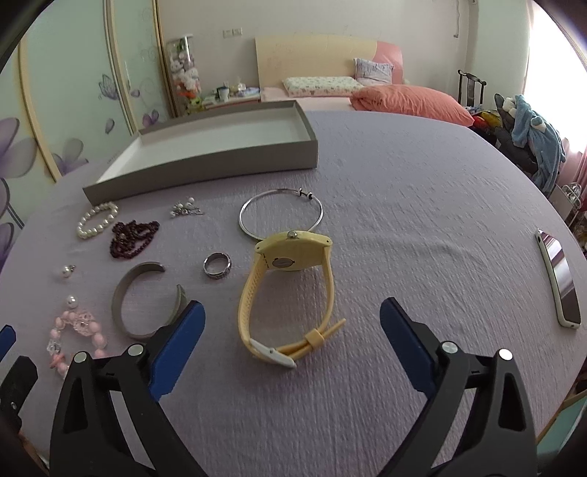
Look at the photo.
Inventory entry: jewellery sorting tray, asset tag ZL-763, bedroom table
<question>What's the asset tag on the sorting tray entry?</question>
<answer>The asset tag is ZL-763.</answer>
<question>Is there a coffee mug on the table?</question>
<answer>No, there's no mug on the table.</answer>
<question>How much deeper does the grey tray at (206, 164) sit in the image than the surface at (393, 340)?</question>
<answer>13.4 centimeters, approximately.</answer>
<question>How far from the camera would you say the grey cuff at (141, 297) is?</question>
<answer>Close to 14.3 centimeters.</answer>
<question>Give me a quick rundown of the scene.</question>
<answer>A grey table holds a shallow tray, a gold watch-like band and an assortment of bracelets and small jewellery, with a phone near the right edge. Black gripper fingers with blue pads reach in from the bottom. Behind the table there's a bed with pillows, and some clothing hangs off to the right.</answer>
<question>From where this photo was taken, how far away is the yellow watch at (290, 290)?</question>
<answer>It's roughly 14.8 centimeters from the lens.</answer>
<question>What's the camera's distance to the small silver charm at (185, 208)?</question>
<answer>Looks like 20.9 centimeters.</answer>
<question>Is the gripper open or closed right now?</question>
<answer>Open</answer>
